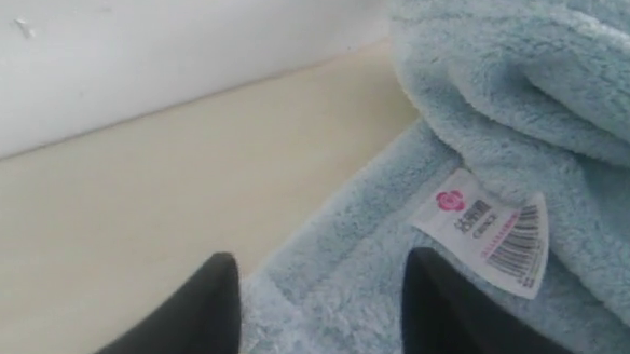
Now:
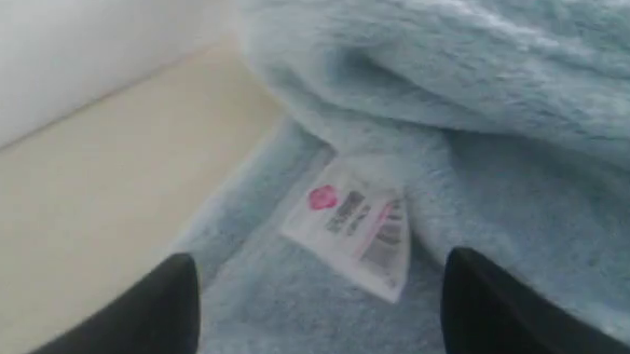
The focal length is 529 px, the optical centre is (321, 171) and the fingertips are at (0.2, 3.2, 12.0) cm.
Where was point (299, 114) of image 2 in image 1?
[435, 123]
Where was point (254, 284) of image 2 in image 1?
[390, 262]
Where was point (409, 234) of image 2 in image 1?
[548, 241]
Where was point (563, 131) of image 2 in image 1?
out of view
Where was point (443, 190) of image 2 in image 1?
[581, 207]
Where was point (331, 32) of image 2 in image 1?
[501, 46]
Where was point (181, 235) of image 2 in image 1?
[322, 210]
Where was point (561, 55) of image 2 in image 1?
out of view
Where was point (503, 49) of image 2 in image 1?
out of view
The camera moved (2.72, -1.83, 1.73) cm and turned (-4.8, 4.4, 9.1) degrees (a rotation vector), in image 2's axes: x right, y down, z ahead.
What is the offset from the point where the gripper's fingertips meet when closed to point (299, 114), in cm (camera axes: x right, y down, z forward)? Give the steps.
In image 1: (435, 123)
Lens distortion: small
Without the rotation = (435, 123) rotated by (4.8, -4.4, -9.1) degrees = (382, 65)
Shift in x = 382 − 299 = 83 px
Pixels from centre = 382 − 321 = 61 px
Depth = (focal length × move right − pixels from centre × move ahead) / shift = (529 × 2.72 − 61 × 1.73) / 83 = (1438.88 − 105.53) / 83 = 1333.35 / 83 = 16.1 cm
Right of the camera = (x − centre x) × depth / focal length = (299 − 321) × 16.1 / 529 = -0.7 cm
Down from the camera = (y − centre y) × depth / focal length = (114 − 171) × 16.1 / 529 = -1.7 cm
Offset = (right, down, depth) − fingertips = (-0.7, -1.7, 16.1) − (0.2, 3.2, 12.0) = (-0.9, -4.9, 4.1) cm
Would closing now pinch that exact spot? no
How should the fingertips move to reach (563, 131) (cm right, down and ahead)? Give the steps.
In image 1: out of view, so can't triangulate
Estimated depth ≈ 12.1 cm
Right of the camera = (x − centre x) × depth / focal length = (563 − 321) × 12.1 / 529 = 5.5 cm
Down from the camera = (y − centre y) × depth / focal length = (131 − 171) × 12.1 / 529 = -0.9 cm
Offset = (right, down, depth) − fingertips = (5.5, -0.9, 12.1) − (0.2, 3.2, 12.0) = (5.3, -4.1, 0.1) cm
Would closing now pinch that exact spot? no
